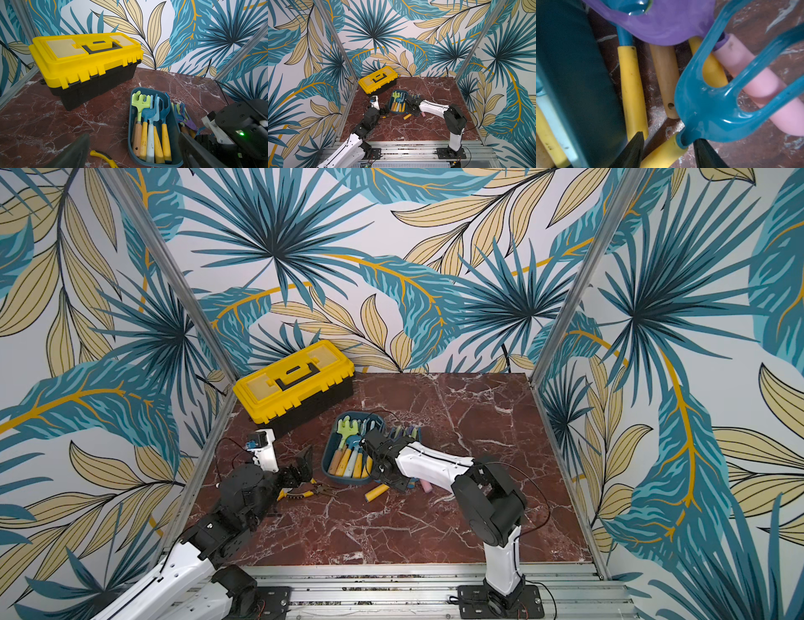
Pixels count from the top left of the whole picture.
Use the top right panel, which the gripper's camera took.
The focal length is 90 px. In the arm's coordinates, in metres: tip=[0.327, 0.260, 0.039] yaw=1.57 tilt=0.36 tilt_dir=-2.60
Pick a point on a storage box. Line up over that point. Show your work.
Storage box: at (572, 73)
Going straight down, the gripper lands at: (672, 120)
Error right in the picture ≈ -0.070 m
Error up in the picture ≈ 0.060 m
Picture right, in the arm's axes = (cos(yaw), sin(yaw)) = (cos(1.57), sin(1.57)) = (0.001, 1.000)
Picture up, in the arm's axes = (-sin(yaw), cos(yaw)) = (-1.000, 0.001)
Move = error right · picture right + error up · picture up = -0.070 · (0.001, 1.000) + 0.060 · (-1.000, 0.001) = (-0.060, -0.070) m
New position = tip + move = (0.327, 0.260) + (-0.060, -0.070) = (0.267, 0.190) m
Length of the move = √((-0.060)² + (-0.070)²) = 0.092 m
Lined up already (within 0.02 m)? 0.092 ≥ 0.02, so no
